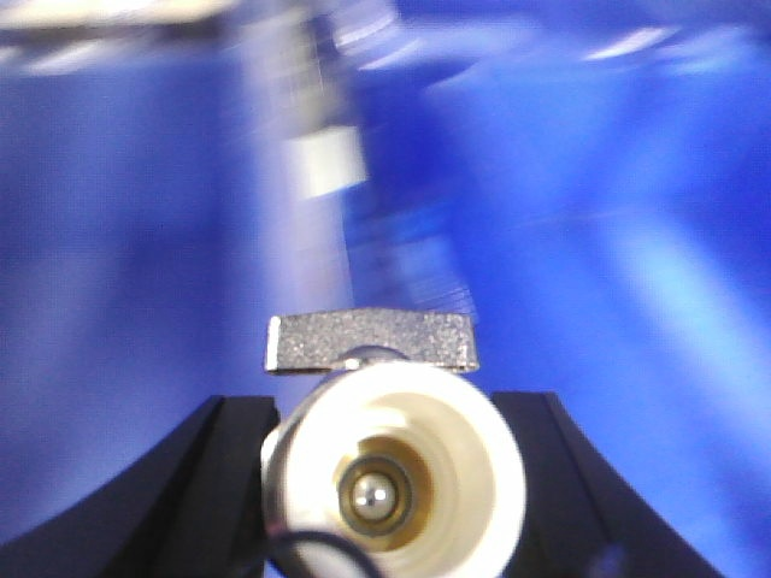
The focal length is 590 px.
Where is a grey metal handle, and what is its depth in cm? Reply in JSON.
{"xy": [371, 341], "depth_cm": 11.4}
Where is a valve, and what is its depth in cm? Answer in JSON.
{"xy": [392, 483], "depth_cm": 9.5}
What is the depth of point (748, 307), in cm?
51.6
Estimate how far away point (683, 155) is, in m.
0.556
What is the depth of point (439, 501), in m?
0.092
